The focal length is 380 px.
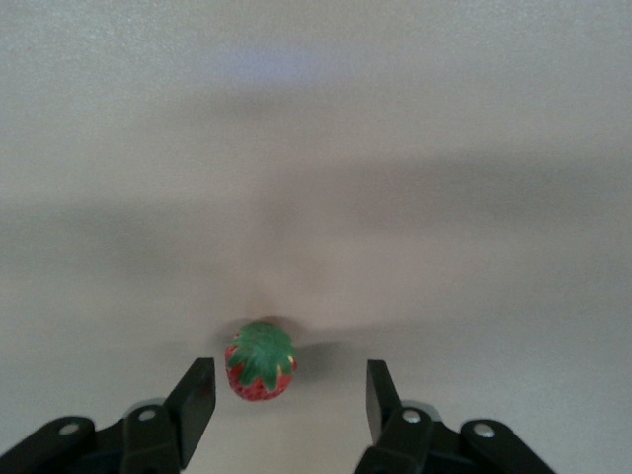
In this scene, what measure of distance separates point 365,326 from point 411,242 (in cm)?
4.5

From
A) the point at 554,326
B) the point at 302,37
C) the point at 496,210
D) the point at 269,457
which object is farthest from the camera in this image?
the point at 269,457

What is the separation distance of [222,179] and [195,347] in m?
0.08

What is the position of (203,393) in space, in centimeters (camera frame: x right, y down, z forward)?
(-4.2, 5.7, 14.1)

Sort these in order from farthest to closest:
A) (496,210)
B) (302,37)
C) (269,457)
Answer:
(269,457) > (496,210) > (302,37)

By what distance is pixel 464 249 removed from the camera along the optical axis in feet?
0.55

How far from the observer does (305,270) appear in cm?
16.9

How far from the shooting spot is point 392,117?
14.8 centimetres

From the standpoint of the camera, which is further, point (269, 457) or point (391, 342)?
point (269, 457)

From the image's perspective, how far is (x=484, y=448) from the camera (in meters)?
0.10

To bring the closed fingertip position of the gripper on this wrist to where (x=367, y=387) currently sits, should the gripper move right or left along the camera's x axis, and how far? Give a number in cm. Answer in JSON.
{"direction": "right", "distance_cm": 3.0}

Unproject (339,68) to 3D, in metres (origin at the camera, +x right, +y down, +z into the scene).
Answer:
(0.008, -0.063, 0.141)

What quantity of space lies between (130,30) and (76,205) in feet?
0.24

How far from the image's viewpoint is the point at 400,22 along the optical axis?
0.14 metres

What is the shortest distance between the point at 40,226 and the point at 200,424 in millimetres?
106

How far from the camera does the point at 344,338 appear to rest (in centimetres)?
18.1

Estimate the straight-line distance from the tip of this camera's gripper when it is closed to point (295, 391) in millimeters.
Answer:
32

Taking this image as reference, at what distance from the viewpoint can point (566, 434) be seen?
8.08 inches

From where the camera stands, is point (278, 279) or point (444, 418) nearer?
point (278, 279)

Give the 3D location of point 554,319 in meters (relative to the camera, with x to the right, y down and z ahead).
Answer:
(0.112, 0.039, 0.180)

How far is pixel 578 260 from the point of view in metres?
0.17

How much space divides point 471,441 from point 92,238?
0.522 feet

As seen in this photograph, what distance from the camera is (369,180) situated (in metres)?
0.16

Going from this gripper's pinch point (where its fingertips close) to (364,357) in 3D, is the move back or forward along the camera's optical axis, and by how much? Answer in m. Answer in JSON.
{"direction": "forward", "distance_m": 0.021}

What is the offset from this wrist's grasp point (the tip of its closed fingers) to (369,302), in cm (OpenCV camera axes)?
(3.4, -3.0, 1.1)
